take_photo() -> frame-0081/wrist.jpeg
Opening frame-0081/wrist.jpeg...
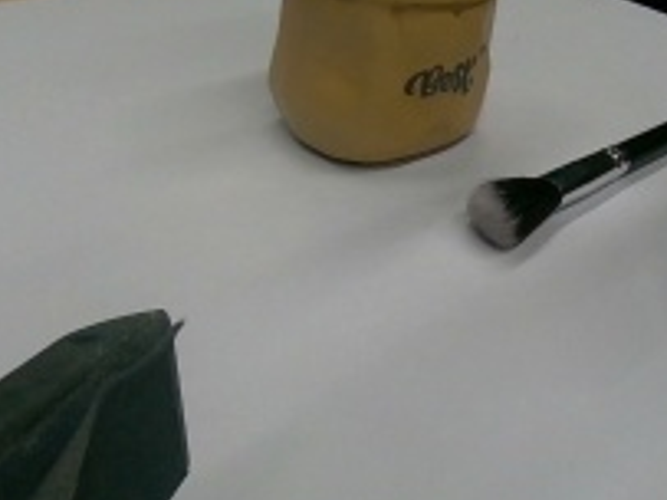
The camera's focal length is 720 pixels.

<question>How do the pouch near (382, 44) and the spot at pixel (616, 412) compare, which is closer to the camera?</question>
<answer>spot at pixel (616, 412)</answer>
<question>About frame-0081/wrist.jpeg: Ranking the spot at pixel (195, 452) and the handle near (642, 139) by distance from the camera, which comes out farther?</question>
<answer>handle near (642, 139)</answer>
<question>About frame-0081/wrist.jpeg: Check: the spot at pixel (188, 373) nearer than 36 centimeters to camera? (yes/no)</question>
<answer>Yes</answer>
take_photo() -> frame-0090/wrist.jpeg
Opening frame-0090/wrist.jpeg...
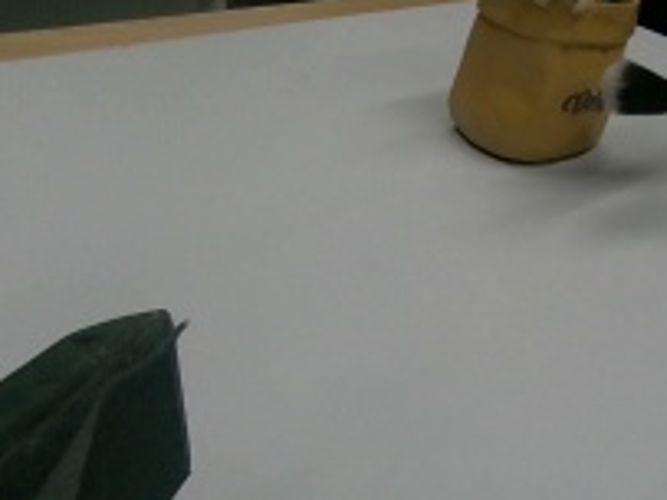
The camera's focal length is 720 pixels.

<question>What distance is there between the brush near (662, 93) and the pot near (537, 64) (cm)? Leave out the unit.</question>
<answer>5.7</answer>
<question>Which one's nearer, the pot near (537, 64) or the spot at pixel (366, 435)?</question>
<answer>spot at pixel (366, 435)</answer>
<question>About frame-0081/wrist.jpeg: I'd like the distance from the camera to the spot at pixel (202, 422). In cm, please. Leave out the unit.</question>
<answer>17.4</answer>
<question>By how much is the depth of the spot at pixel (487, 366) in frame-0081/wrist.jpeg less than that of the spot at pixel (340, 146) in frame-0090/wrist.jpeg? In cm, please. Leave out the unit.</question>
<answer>16.0</answer>
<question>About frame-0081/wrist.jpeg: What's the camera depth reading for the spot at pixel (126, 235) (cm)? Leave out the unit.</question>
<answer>23.4</answer>
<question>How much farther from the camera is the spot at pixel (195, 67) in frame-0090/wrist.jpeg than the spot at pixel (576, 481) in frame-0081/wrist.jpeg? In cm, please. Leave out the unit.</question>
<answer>26.0</answer>
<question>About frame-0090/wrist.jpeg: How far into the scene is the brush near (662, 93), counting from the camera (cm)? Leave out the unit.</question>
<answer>29.6</answer>
